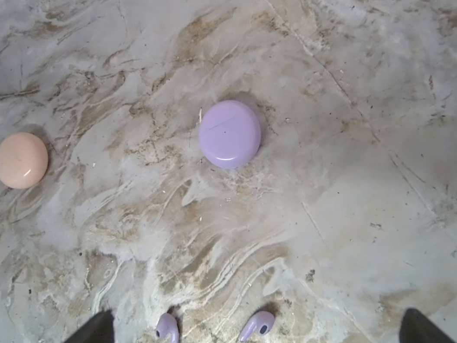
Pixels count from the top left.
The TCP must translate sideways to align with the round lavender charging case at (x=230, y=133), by 1.8 centimeters left.
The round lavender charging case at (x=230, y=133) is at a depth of 21.9 centimeters.
